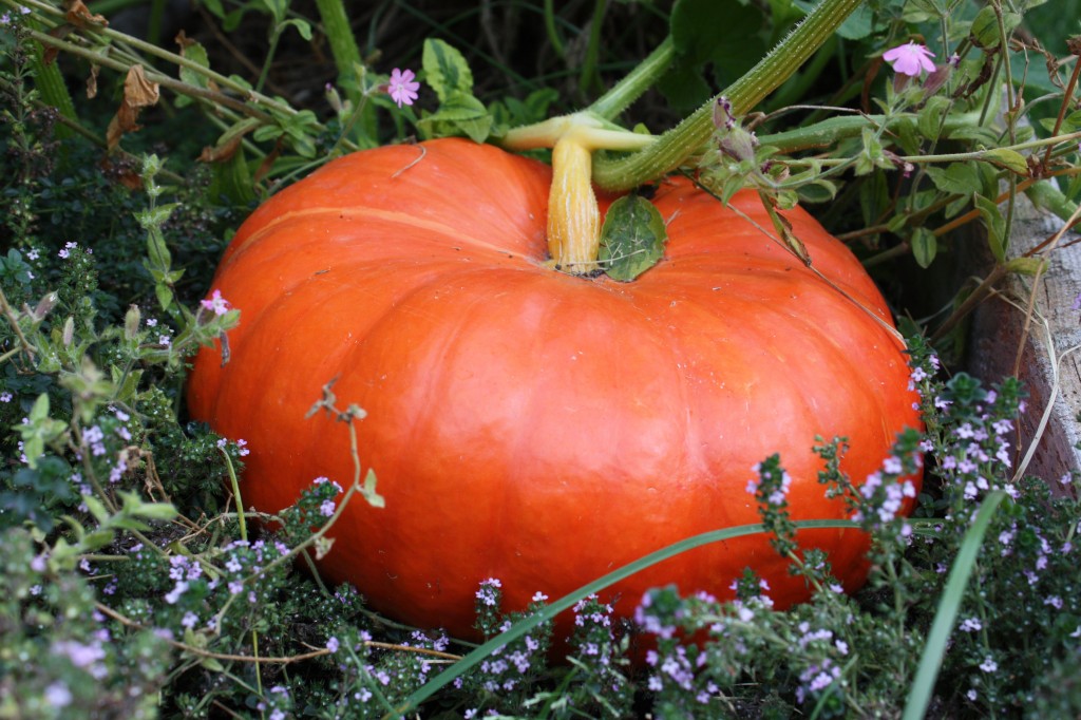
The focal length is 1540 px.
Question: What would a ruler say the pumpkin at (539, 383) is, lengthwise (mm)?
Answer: 298

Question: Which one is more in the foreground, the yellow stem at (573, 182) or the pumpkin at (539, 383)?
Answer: pumpkin

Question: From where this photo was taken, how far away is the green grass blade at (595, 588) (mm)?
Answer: 571

